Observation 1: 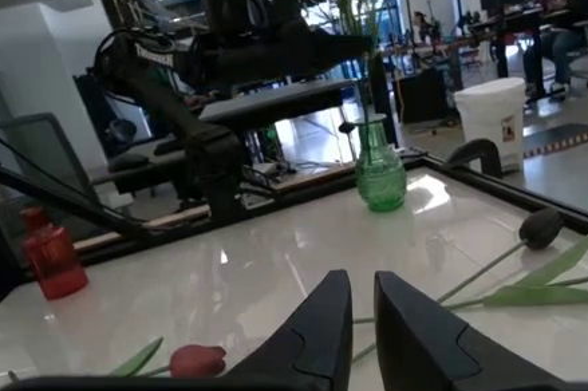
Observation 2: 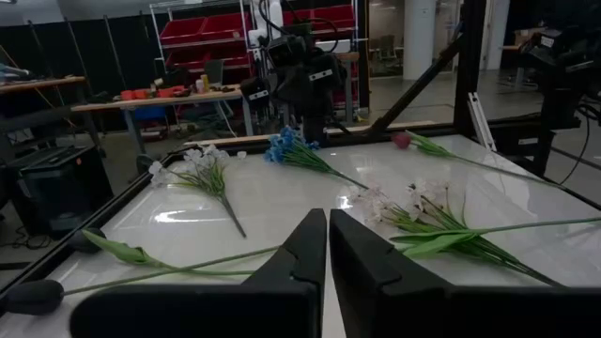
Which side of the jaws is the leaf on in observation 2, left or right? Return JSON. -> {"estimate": "left"}
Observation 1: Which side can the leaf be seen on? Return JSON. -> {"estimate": "right"}
